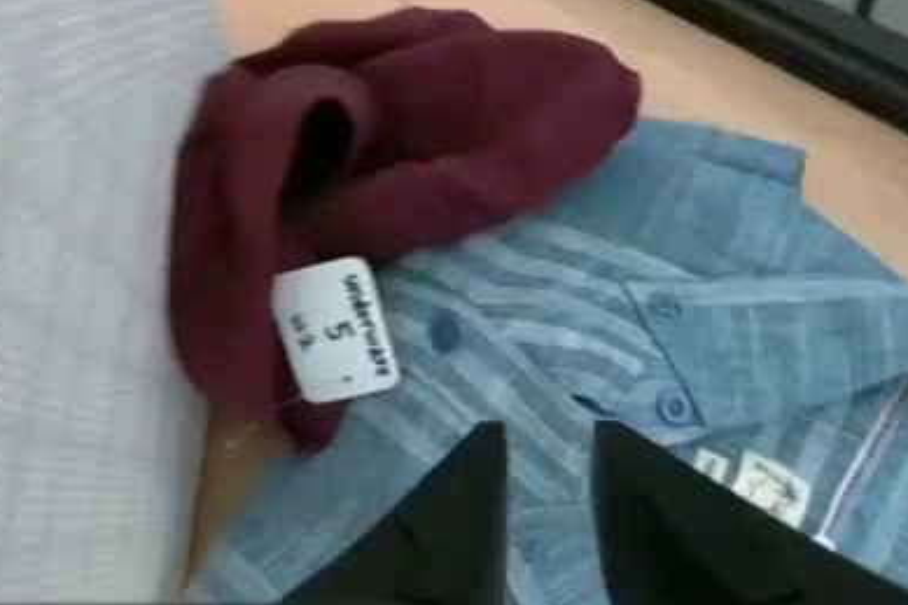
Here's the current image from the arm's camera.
Prompt: Looking at the image, does the maroon cloth near (376, 131) sit to the right of the end effector?
Response: no

Prompt: Quick one: fingertip distance to the light-blue shirt near (703, 386) in millimetres? Leave out the unit.
Response: 168

Prompt: How far does the arm still need to advance before the fingertips are even with the maroon cloth near (376, 131) in millimetres? Leave out the unit.
Response: 213

